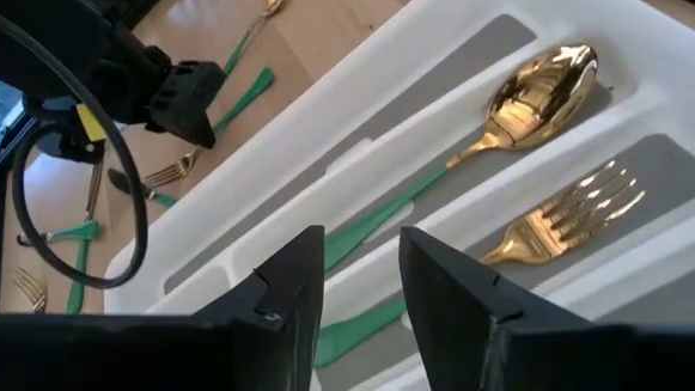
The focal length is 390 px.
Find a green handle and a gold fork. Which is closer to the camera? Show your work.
Green handle: pixel (340, 337), depth ≈ 23.6 cm
Gold fork: pixel (560, 225), depth ≈ 19.2 cm
Comparison: 19.2 < 23.6
Closer: gold fork
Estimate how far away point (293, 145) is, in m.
0.268
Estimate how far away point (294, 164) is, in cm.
28.0
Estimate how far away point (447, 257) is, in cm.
8.3
